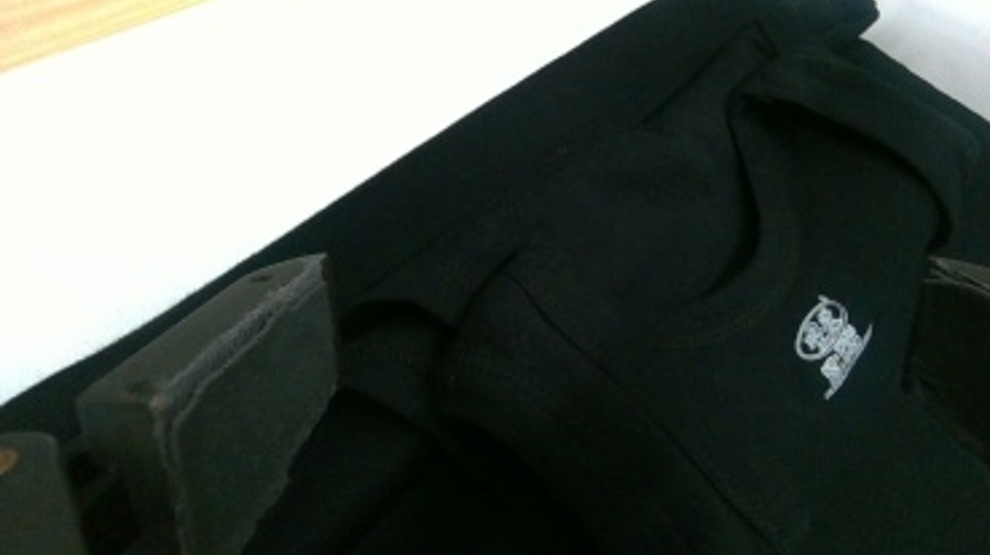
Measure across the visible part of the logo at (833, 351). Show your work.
Physical size: about 2.1 cm
Edges: (800, 329), (851, 363)
Apparent size = sqrt((851 - 800)^2 + (363 - 329)^2) = 61 px
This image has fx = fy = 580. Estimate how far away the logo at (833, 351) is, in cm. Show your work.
Distance = focal length * physical size / apparent size = 580 * 2.1 / 61 = 20.0 cm
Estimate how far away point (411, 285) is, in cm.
15.1
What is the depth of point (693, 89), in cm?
23.5
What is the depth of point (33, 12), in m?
0.23
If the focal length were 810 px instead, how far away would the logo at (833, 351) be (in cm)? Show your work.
Distance = focal length * physical size / apparent size = 810 * 2.1 / 61 = 27.9 cm
